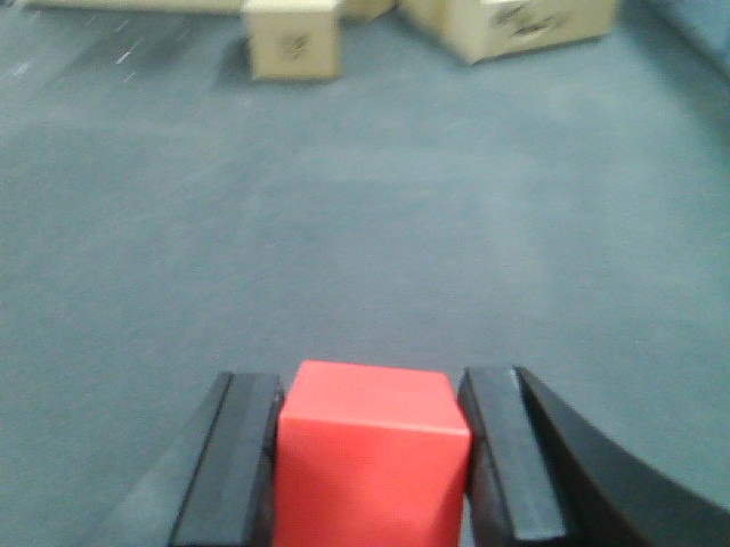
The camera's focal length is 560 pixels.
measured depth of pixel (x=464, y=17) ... 81.4 cm
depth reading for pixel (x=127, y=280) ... 49.2 cm
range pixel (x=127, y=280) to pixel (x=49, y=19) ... 63.7 cm
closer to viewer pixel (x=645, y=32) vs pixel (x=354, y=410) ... pixel (x=354, y=410)
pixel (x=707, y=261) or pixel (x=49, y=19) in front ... pixel (x=707, y=261)
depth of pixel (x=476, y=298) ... 48.6 cm
